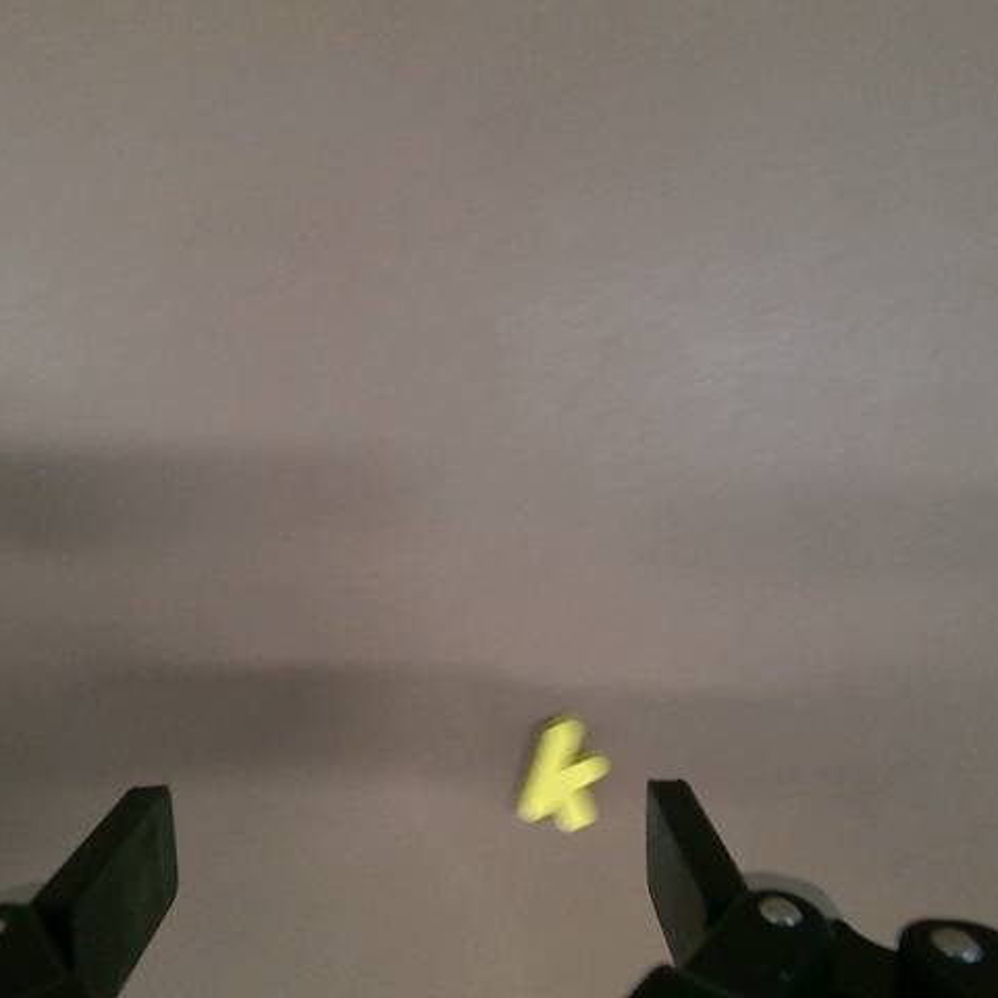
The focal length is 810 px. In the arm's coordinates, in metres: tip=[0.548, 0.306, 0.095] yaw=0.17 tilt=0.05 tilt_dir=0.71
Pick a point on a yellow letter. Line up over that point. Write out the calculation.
Yellow letter: pixel (560, 778)
Spot straight below the gripper: (417, 655)
Offset right in the picture: about 0.046 m
Offset up in the picture: about -0.042 m
Picture right, in the arm's axes = (cos(yaw), sin(yaw)) = (cos(0.17), sin(0.17)) = (0.986, 0.169)
Picture up, in the arm's axes = (-sin(yaw), cos(yaw)) = (-0.169, 0.986)
Move = offset right * picture right + offset up * picture up = 0.046 * (0.986, 0.169) + (-0.042) * (-0.169, 0.986) = (0.052, -0.034) m
New position = tip + move = (0.548, 0.306) + (0.052, -0.034) = (0.600, 0.272) m
Length of the move = sqrt(0.052^2 + (-0.034)^2) = 0.062 m
Already lined up (within 0.02 m)? 0.062 >= 0.02, so no
